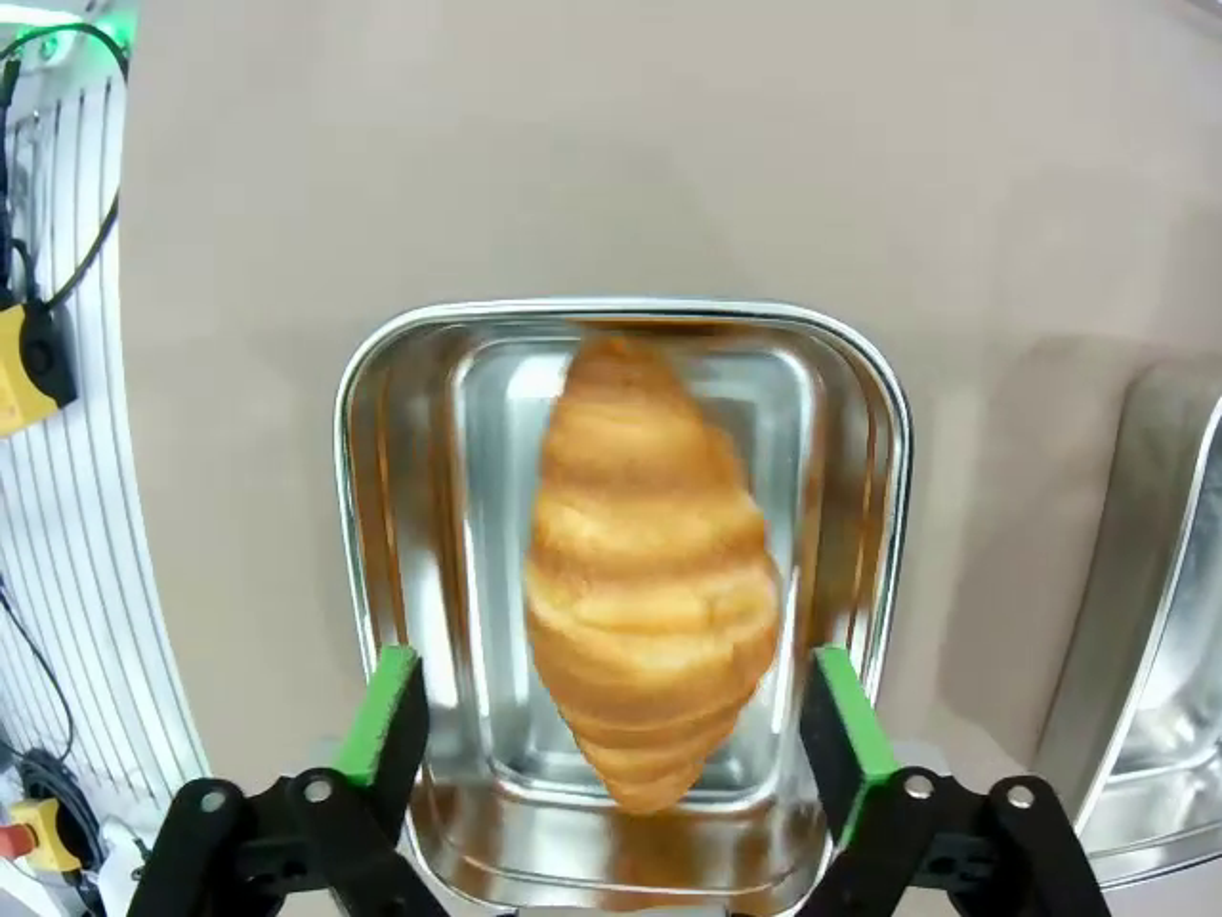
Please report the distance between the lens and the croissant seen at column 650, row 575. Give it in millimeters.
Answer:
151 millimeters
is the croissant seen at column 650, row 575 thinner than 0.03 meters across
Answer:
No
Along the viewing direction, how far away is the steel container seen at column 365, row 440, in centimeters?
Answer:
15.3 centimeters
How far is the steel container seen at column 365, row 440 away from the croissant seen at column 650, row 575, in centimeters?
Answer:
7.2 centimeters
